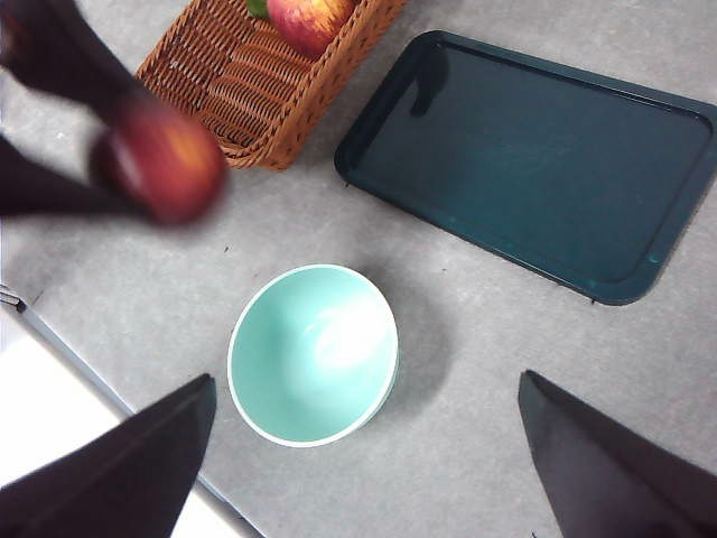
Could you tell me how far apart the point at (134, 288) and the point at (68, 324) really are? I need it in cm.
about 7 cm
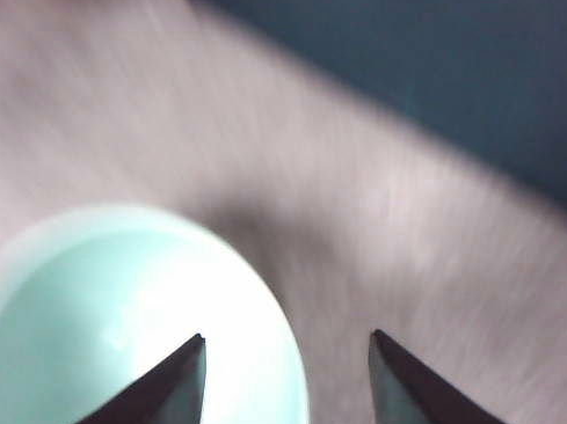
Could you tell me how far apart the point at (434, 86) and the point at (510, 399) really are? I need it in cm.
about 12 cm
